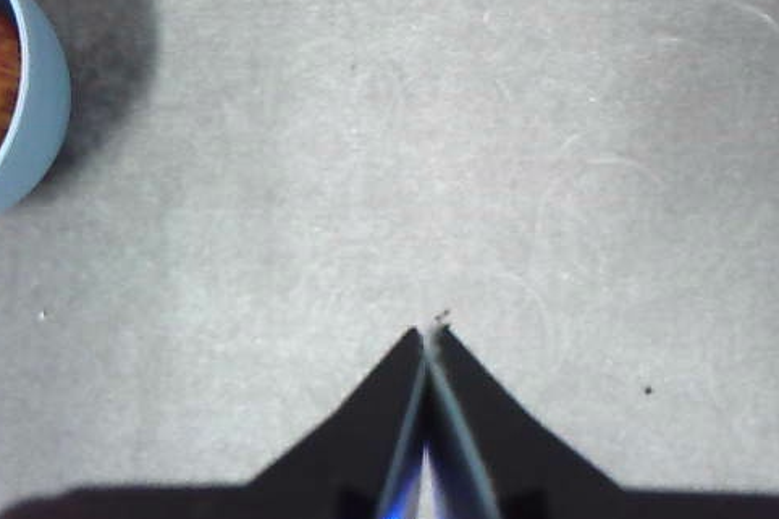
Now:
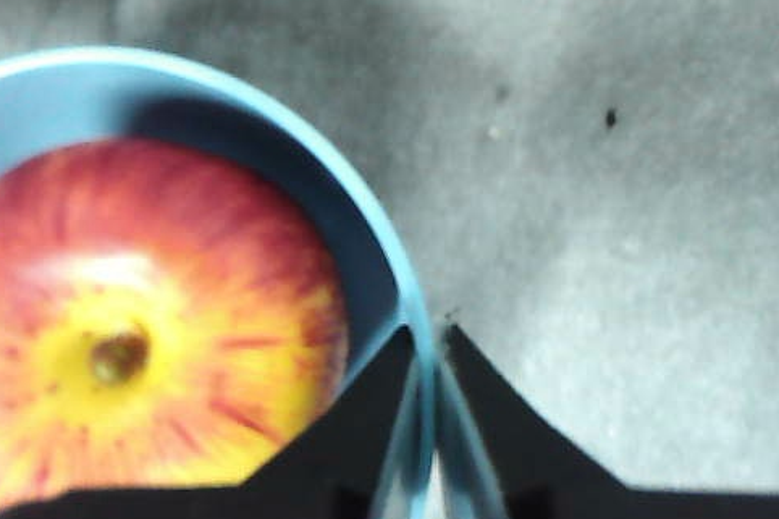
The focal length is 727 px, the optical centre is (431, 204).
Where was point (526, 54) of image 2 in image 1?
out of view
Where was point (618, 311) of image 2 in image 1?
[183, 26]
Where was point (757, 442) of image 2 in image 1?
[260, 74]
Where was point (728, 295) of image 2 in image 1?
[231, 2]
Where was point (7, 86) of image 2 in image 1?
out of view
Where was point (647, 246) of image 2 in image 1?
out of view
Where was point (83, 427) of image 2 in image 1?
out of view
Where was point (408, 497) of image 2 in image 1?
moved
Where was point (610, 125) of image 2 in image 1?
out of view
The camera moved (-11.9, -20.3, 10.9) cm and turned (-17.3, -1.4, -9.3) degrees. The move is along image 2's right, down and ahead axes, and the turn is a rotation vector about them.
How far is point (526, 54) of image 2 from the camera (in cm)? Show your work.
Match in image 1: out of view, so can't triangulate
Depth by eye ~ 15.8 cm
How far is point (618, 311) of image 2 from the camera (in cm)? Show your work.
Match in image 1: (183, 26)
Lens distortion: small
Corrected for the turn = (183, 26) rotated by (17.3, 1.4, 9.3) degrees = (225, -275)
Parallax in y = -275 - 311 = -586 px
Pixels from centre = -275 - 204 = -479 px
Depth = (focal length * move down - pixels from centre * move ahead) / parallax = (727 * (-20.3) - (-479) * 10.9) / (-586) = (-14758.1 - (-5221.1)) / (-586) = -9537 / (-586) = 16.3 cm
